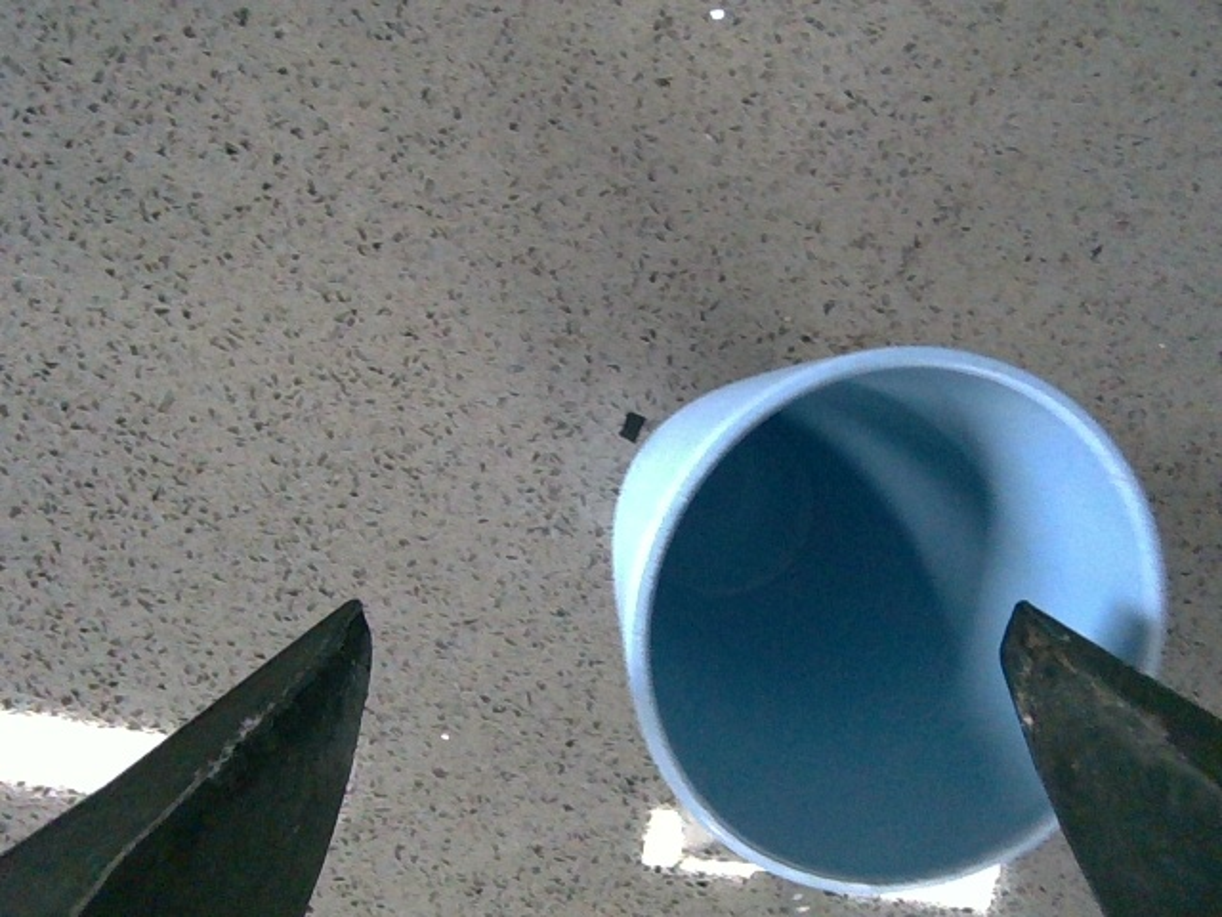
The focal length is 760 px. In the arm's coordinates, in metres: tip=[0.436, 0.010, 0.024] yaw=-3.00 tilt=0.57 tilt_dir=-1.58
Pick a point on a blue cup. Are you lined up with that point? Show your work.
Blue cup: at (837, 524)
Where the gripper would land: (601, 561)
Gap right in the picture ≈ 0.060 m
Gap up in the picture ≈ 0.013 m
Picture right, in the arm's axes = (cos(yaw), sin(yaw)) = (cos(-3.00), sin(-3.00)) = (-0.990, -0.141)
Picture up, in the arm's axes = (-sin(yaw), cos(yaw)) = (0.141, -0.990)
Move = gap right · picture right + gap up · picture up = 0.060 · (-0.990, -0.141) + 0.013 · (0.141, -0.990) = (-0.058, -0.021) m
Goal = tip + move = (0.436, 0.010) + (-0.058, -0.021) = (0.378, -0.011) m
Distance to move = √((-0.058)² + (-0.021)²) = 0.062 m
Lined up (within 0.02 m)? 0.062 ≥ 0.02, so no
